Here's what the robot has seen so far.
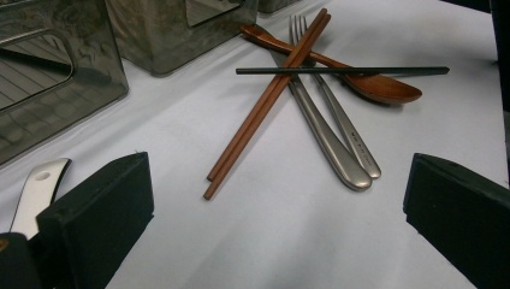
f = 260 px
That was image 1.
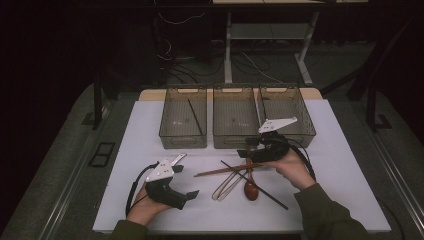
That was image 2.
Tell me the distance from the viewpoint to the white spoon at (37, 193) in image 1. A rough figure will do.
0.13 meters.
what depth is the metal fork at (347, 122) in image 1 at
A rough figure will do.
0.20 meters.
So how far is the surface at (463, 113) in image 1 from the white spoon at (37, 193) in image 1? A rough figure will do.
0.32 meters.
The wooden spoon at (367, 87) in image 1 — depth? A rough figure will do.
0.22 meters.
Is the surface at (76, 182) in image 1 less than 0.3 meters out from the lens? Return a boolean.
True
